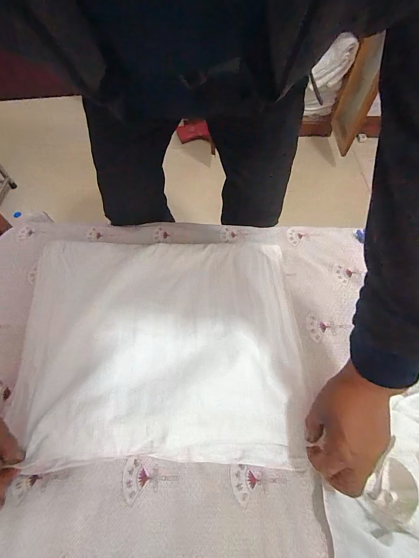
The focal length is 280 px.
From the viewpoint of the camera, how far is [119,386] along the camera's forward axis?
0.438 meters

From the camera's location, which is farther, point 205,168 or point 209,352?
point 205,168

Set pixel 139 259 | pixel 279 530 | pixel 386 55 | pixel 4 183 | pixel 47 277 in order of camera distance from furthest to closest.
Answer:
1. pixel 4 183
2. pixel 139 259
3. pixel 47 277
4. pixel 279 530
5. pixel 386 55

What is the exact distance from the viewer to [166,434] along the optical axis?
397 millimetres

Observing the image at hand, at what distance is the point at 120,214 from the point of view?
630 millimetres

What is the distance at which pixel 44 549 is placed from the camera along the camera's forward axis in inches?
14.52

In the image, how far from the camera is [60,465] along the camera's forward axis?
1.319ft

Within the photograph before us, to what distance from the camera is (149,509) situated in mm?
388

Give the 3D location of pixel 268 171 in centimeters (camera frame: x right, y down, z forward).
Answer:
(12.5, -23.2, 58.1)

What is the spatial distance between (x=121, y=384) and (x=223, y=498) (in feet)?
0.683

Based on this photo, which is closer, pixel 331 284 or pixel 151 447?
pixel 151 447

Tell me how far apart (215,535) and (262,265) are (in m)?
0.399

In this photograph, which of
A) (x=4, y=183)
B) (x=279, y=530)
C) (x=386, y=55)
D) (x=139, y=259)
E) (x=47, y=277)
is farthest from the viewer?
(x=4, y=183)

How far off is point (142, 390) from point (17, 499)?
20.6cm

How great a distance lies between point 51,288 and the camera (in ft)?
1.549

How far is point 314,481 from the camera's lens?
410mm

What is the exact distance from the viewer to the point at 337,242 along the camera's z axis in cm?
61.3

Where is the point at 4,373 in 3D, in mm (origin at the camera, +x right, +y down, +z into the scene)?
(-341, 155, 465)

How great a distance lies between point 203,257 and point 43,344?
1.027ft

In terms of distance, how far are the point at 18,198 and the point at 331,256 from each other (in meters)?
1.284

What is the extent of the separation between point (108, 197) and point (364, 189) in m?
1.267

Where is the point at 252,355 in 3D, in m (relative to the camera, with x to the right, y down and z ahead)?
(0.067, 0.119, 0.454)

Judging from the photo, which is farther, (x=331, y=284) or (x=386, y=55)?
(x=331, y=284)
